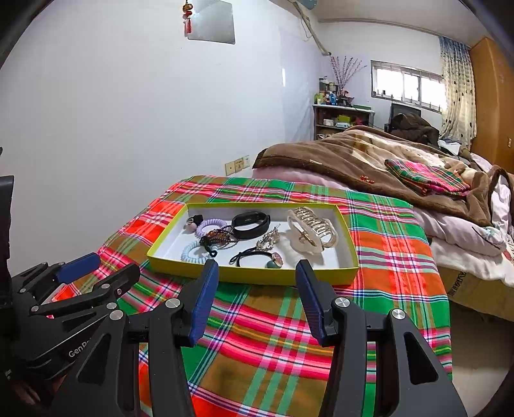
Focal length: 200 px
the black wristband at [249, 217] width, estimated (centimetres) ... 6.7
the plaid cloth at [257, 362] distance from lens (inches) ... 5.9
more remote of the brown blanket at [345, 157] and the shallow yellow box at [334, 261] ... brown blanket
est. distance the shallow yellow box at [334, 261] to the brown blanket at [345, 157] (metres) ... 0.546
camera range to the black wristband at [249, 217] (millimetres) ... 337
